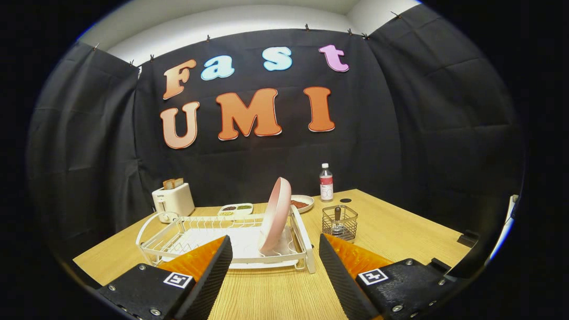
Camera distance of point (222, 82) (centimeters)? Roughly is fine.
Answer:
85
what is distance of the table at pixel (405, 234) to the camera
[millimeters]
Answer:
340
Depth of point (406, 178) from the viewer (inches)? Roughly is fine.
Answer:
35
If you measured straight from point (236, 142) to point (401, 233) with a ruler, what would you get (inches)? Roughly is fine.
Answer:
33
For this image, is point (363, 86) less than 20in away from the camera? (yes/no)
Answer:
No.
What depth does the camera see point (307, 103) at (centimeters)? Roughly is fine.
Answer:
90
